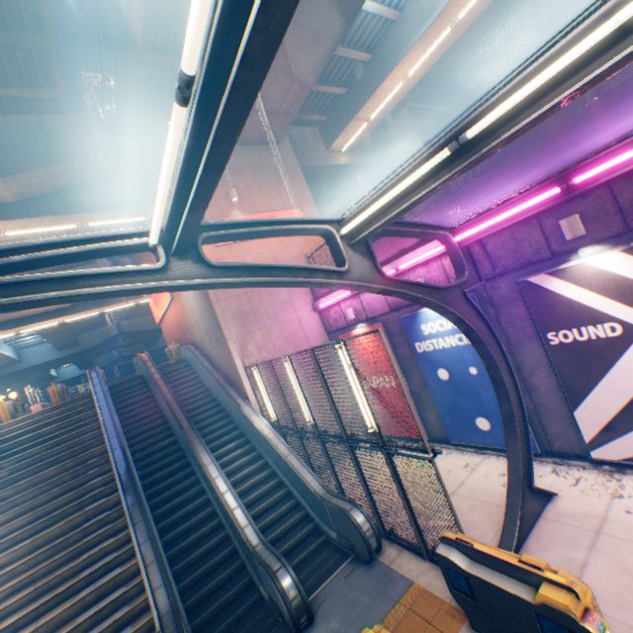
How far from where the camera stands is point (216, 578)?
7473mm

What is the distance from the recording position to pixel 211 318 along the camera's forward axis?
12.4 meters

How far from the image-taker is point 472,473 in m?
8.63

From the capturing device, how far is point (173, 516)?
8.74 meters

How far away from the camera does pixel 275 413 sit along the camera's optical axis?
1062cm

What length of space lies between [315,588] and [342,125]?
17.9 metres

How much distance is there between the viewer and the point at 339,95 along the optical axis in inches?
607

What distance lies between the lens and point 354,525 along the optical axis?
6.99 m

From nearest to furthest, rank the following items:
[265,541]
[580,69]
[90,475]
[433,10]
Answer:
[580,69], [265,541], [90,475], [433,10]

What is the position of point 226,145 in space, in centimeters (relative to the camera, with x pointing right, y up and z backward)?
(-65, 123, -229)

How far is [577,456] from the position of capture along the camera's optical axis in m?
7.45

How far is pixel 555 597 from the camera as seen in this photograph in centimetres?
371

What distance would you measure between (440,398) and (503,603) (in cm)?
593

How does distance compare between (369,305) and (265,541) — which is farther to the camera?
(369,305)

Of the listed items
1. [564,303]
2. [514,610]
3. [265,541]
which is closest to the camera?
[514,610]

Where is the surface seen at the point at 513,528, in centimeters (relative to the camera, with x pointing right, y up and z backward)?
(373, -401, -598)

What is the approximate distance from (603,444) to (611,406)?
3.14 feet

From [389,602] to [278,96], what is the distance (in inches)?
597

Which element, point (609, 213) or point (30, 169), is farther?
point (30, 169)

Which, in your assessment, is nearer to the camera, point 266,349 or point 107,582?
point 107,582

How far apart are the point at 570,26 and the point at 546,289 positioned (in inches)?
1005

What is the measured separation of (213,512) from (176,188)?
29.9 feet

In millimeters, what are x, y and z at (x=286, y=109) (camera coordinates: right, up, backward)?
(-1217, 8363, -12773)
